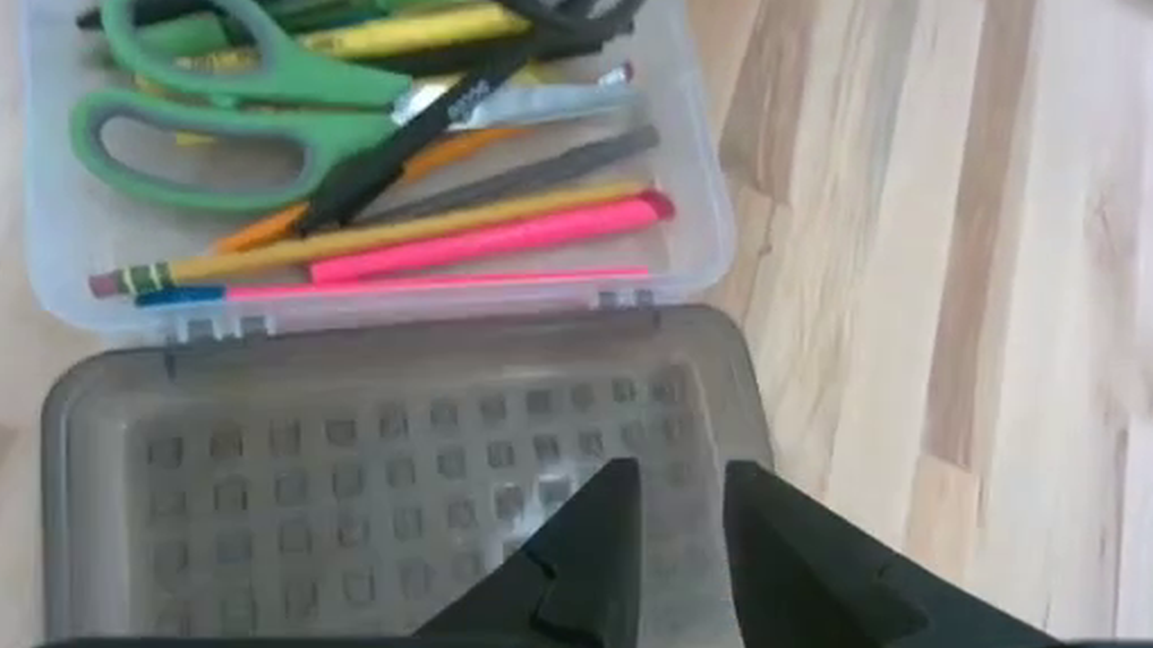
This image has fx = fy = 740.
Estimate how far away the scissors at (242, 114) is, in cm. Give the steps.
Actual size ≈ 6.4 cm
Opposite edges: (197, 207), (283, 33)
Apparent size = √((283 - 197)² + (207 - 33)²) = 194 px
Depth = focal length · actual size / apparent size = 740 · 6.4 / 194 = 24.4 cm
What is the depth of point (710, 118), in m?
0.328
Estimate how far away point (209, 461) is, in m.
0.227
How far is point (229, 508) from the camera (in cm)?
22.5
